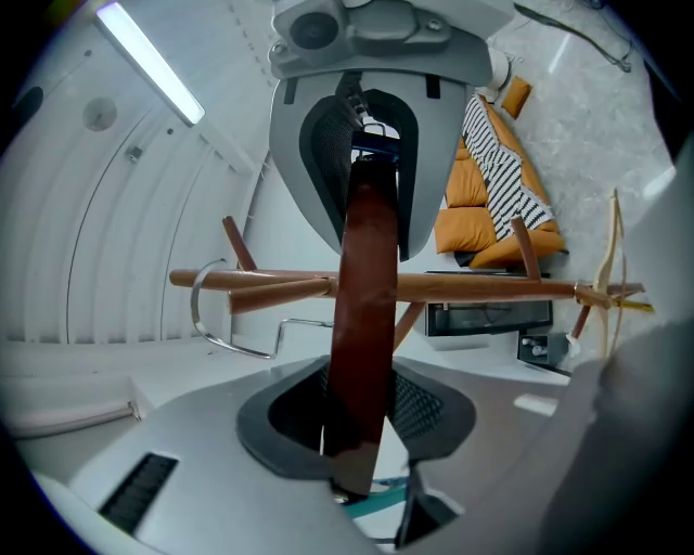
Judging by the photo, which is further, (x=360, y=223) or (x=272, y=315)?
(x=272, y=315)

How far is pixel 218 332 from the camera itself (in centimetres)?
128.1

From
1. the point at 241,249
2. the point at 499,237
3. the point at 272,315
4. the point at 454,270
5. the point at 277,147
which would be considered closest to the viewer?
the point at 277,147

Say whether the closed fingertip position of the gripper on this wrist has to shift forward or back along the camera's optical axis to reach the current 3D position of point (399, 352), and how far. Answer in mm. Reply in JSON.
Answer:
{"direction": "forward", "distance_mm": 1050}

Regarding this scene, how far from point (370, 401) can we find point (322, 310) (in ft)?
4.361

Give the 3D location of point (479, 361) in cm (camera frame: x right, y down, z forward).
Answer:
(103.0, 67.5, 101.4)

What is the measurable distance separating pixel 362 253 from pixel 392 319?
0.041 m

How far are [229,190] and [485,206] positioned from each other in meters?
2.477

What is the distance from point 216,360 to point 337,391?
1.502 metres

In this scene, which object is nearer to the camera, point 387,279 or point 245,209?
point 387,279

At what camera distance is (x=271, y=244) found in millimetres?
1540

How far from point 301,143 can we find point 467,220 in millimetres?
1410

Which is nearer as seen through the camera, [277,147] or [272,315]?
[277,147]

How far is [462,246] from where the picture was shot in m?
1.109

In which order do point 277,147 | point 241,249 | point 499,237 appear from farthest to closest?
point 499,237 > point 241,249 > point 277,147

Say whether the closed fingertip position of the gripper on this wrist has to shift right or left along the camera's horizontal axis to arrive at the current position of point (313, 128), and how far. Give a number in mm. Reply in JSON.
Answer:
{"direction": "left", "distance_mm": 26}

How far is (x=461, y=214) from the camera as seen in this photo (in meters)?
1.101

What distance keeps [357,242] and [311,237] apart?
148.1 centimetres

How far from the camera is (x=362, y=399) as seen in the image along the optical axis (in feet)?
0.258

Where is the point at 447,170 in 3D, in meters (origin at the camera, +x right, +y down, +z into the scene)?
(0.045, -0.049, 0.061)

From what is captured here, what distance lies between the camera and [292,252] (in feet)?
4.907

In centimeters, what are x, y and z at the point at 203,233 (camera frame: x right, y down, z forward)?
(-137.3, -40.5, 121.5)

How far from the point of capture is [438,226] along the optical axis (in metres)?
1.192

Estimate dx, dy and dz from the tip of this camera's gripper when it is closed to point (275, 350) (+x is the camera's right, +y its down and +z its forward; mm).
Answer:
(-650, 594, 1181)

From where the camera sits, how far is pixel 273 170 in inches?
67.71

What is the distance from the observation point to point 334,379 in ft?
0.270

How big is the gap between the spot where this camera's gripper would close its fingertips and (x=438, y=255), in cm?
138.6
